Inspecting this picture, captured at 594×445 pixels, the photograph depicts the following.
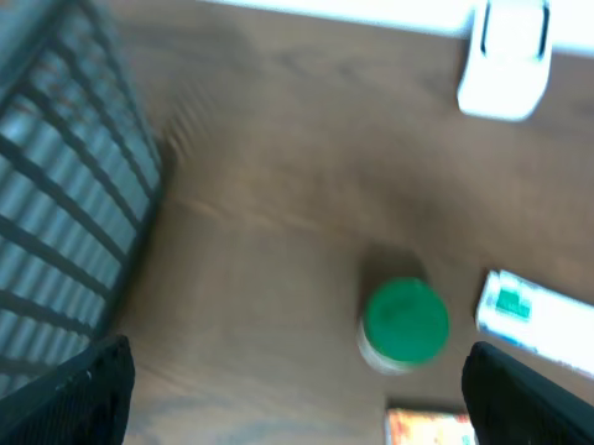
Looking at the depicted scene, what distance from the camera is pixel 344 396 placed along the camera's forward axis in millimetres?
372

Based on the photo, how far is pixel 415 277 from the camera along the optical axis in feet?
1.364

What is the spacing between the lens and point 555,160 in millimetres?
467

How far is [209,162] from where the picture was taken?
0.481 metres

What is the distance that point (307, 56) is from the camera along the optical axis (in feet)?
1.795

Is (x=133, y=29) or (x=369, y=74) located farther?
(x=133, y=29)

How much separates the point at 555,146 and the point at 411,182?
183 millimetres

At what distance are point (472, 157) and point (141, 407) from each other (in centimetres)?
44.3

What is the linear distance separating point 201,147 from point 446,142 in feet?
0.972

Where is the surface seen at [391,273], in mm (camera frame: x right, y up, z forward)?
(98, -53, 418)

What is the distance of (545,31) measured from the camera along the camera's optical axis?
442 millimetres

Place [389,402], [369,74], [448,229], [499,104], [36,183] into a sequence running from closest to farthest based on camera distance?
[36,183]
[389,402]
[448,229]
[499,104]
[369,74]

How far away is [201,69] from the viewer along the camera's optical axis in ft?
1.783

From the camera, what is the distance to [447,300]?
404 mm

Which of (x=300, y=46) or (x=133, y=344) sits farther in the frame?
(x=300, y=46)

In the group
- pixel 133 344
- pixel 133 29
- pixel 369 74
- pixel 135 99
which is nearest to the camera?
pixel 135 99

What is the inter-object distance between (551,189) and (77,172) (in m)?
0.473

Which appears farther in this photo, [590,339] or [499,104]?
[499,104]

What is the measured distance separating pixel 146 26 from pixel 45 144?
42.4 centimetres

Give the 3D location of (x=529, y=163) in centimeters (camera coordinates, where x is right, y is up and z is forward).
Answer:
(27.1, 6.9, 46.6)

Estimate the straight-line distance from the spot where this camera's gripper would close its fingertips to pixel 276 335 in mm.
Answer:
311

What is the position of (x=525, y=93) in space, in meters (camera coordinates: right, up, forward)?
(0.257, 0.146, 0.450)

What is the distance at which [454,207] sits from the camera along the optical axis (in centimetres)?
44.7

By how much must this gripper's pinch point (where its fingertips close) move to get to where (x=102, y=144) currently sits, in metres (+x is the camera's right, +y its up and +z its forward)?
(-0.144, 0.092, 0.203)

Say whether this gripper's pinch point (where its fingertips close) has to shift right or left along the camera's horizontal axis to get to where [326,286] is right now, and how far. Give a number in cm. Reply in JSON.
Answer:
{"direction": "right", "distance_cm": 3.1}

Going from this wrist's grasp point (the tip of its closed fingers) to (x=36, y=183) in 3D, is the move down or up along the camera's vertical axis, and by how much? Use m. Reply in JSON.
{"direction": "up", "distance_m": 0.057}

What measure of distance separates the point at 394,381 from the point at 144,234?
29.5cm
